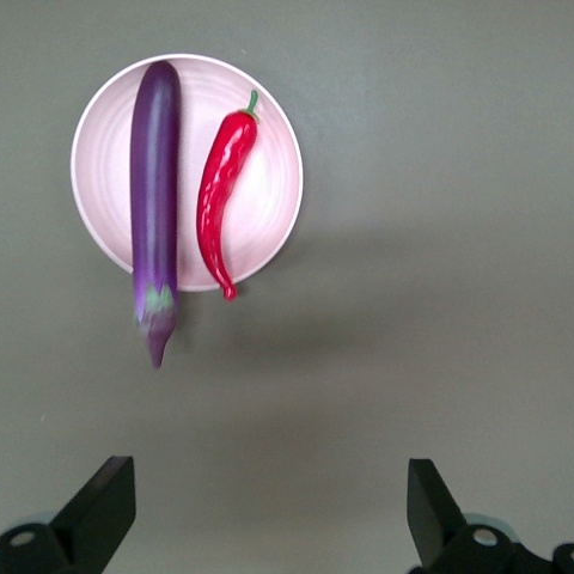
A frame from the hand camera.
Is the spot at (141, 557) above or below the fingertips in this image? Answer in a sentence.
The spot at (141, 557) appears below the fingertips in the image.
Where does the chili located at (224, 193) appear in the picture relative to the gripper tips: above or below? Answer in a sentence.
In the picture, the chili located at (224, 193) is above the gripper tips.
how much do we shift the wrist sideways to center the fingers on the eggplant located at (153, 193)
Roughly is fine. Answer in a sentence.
My estimate is 11 centimeters left.
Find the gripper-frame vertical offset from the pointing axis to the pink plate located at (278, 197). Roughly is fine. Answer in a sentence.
The gripper should go 12 centimeters up.
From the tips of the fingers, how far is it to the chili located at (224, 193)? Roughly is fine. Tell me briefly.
Looks like 29 centimeters.
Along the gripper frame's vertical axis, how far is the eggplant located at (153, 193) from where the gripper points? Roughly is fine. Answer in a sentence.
Move 12 centimeters up.
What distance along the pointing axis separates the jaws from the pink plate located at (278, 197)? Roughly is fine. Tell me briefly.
Looks like 27 centimeters.
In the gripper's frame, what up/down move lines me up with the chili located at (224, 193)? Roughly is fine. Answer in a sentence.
You'd move 13 centimeters up.
